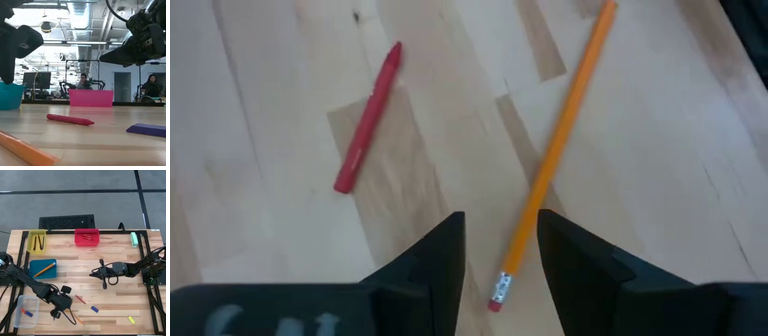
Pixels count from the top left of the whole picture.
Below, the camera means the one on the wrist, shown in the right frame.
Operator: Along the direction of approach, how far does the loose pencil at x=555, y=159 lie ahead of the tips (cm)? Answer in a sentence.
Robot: In the pointing direction, the distance still to close between the jaws and the loose pencil at x=555, y=159 is 4.8 cm.
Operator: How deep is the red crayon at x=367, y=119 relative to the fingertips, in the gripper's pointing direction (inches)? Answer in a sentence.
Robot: Along where the gripper points, the separation between its tips and the red crayon at x=367, y=119 is 2.3 in.
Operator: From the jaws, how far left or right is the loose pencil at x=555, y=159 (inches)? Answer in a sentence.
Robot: Lining my fingers up with the loose pencil at x=555, y=159 takes a sideways move of 1.2 in to the right.
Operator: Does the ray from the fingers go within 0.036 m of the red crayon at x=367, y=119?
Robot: no
